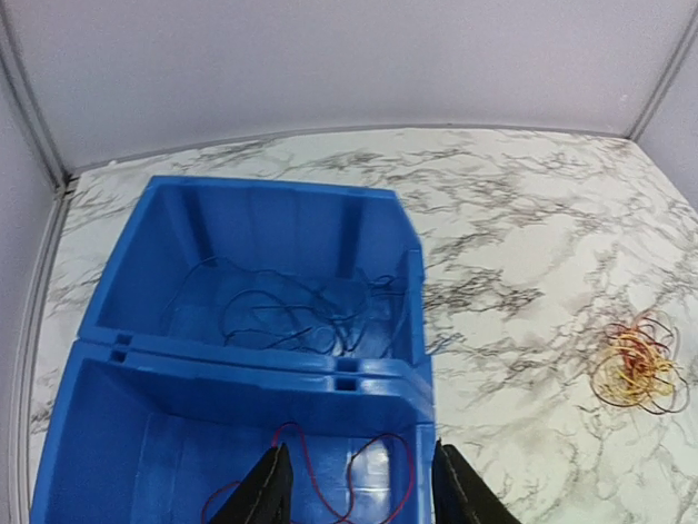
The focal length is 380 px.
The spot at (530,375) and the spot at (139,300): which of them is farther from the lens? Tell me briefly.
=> the spot at (530,375)
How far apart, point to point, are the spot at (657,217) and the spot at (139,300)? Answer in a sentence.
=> My estimate is 0.761 m.
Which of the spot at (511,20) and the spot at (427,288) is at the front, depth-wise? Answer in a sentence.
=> Pretty sure it's the spot at (427,288).
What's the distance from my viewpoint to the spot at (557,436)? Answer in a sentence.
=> Its depth is about 0.283 m.
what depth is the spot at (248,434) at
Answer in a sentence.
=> Its depth is about 0.270 m.
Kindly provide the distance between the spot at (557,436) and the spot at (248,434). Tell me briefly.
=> 0.274 m
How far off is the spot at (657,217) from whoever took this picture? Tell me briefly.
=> Close to 0.509 m.
